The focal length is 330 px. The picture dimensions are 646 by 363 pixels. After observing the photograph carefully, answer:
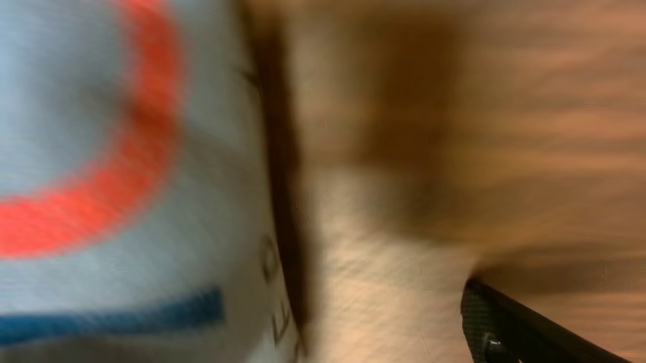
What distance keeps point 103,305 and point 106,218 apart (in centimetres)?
1.8

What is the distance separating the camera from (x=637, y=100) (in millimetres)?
70

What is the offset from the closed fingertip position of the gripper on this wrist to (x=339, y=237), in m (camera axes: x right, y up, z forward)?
(0.006, 0.018, 0.000)

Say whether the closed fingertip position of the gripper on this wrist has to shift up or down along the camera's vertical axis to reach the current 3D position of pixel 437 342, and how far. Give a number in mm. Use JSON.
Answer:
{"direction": "down", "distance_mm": 18}

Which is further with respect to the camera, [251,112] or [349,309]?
[349,309]

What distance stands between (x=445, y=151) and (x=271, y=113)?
0.145 ft

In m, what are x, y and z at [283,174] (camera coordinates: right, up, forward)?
(-0.010, 0.001, 0.089)

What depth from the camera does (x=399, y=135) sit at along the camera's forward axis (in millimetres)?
80

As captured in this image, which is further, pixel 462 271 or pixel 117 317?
pixel 462 271

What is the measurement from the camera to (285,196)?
0.092 meters

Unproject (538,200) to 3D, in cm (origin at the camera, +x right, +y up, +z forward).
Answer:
(5.5, -0.5, 8.2)

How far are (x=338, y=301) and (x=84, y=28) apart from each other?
0.315 feet

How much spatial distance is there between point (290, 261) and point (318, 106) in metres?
0.049

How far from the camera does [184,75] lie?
0.069 metres

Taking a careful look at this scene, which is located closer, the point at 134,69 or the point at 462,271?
the point at 134,69

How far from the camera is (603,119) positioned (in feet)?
0.236

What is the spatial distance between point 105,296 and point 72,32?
0.175 ft

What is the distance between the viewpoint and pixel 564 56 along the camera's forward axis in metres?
0.068

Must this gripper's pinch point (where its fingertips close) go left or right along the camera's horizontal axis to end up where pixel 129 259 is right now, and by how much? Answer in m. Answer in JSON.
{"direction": "left", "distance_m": 0.039}

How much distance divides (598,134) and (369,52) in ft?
0.180

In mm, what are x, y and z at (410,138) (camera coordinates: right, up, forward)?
(22, 10, 80)

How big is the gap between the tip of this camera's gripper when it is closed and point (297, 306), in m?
0.016

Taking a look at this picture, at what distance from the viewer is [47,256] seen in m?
0.065

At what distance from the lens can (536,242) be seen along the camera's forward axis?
86mm

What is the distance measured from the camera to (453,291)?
9.7cm
